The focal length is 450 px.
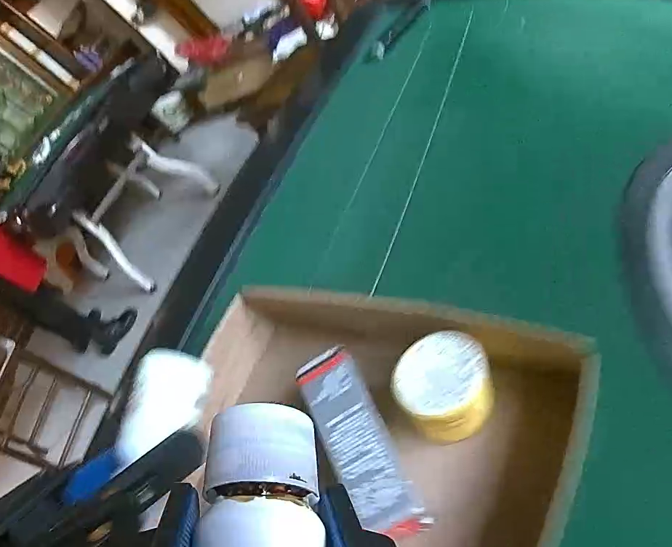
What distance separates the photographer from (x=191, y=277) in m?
0.366

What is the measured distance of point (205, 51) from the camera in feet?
7.645

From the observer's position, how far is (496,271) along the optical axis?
24.1cm

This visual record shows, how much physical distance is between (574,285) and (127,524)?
23.1cm

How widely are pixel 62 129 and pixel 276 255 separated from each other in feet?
5.636

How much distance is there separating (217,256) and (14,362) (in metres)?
1.459

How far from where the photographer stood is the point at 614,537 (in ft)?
0.445

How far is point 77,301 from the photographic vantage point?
7.052ft

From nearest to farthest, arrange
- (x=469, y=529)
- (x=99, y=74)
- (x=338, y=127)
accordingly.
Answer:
1. (x=469, y=529)
2. (x=338, y=127)
3. (x=99, y=74)

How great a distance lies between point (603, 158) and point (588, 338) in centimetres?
13.3

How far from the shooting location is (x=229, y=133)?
7.728 ft

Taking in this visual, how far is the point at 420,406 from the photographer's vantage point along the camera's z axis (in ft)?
0.575

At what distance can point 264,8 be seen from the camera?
2.324 m

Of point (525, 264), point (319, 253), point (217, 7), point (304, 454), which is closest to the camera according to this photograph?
point (304, 454)

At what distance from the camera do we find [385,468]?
0.554 feet

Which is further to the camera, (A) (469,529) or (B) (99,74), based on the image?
(B) (99,74)

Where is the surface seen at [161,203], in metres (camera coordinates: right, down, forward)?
(-0.924, -0.411, 2.289)

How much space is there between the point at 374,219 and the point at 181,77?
1770 millimetres

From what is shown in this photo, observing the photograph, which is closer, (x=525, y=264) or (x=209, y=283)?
(x=525, y=264)

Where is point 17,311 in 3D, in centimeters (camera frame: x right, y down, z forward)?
(-126.8, 9.0, 147.2)

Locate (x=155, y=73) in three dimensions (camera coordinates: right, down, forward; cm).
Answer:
(-65.5, -82.9, 155.1)

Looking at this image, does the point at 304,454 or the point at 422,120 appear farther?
the point at 422,120

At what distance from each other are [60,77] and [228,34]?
4.248ft
